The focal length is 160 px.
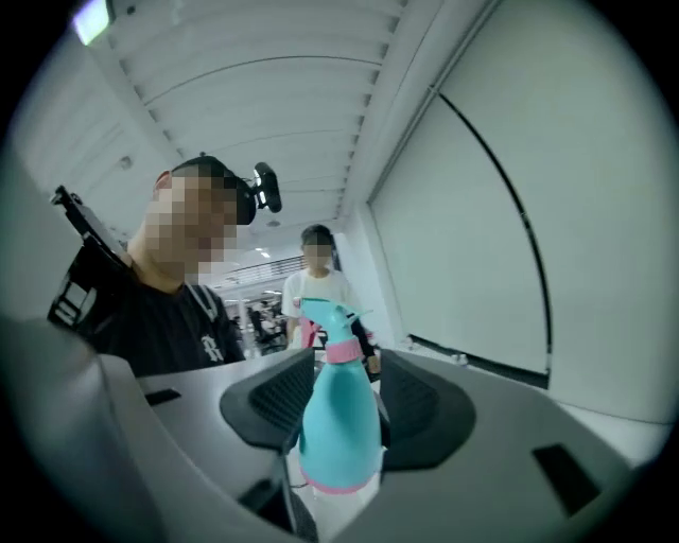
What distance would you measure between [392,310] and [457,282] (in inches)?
47.56

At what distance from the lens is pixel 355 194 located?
2.18 meters

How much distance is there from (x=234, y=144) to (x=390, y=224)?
77.19 inches

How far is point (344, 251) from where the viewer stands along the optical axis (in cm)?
392.3

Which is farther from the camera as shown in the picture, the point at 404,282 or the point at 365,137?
the point at 404,282

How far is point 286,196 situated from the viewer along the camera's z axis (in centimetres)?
224.8

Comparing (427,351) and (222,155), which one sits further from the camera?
(427,351)

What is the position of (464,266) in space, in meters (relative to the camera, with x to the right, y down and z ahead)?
(0.916, -0.040, 1.043)

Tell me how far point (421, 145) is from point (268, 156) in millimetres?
1541

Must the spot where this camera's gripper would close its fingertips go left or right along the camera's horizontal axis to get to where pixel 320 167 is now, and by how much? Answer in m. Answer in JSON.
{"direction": "left", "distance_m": 0.275}

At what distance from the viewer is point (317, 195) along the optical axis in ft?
8.00

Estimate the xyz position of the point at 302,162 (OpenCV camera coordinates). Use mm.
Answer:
(-483, -1325, 1696)

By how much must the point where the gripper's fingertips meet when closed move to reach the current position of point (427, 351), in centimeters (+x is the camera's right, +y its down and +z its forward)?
(102.4, 90.9, 158.7)

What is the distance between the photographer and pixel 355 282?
3502 mm

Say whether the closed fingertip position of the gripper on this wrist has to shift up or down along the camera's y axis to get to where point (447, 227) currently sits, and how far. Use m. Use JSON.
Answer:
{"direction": "up", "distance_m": 0.407}

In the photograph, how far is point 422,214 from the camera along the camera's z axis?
1.36 m

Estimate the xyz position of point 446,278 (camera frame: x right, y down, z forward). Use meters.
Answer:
(0.898, 0.056, 1.255)

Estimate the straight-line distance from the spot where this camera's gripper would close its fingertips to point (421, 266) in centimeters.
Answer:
167.8

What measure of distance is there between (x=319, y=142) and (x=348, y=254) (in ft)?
7.80

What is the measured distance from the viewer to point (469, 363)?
3.464ft

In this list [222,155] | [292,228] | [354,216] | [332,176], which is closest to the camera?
[222,155]

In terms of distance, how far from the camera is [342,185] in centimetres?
232.1

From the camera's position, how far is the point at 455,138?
76.4cm

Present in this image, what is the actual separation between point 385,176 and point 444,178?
90.6 centimetres

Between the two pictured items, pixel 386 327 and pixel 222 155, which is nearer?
pixel 222 155

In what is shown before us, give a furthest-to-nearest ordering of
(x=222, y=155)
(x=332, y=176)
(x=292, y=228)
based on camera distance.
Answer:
1. (x=292, y=228)
2. (x=332, y=176)
3. (x=222, y=155)

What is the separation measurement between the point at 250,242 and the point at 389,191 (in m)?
2.89
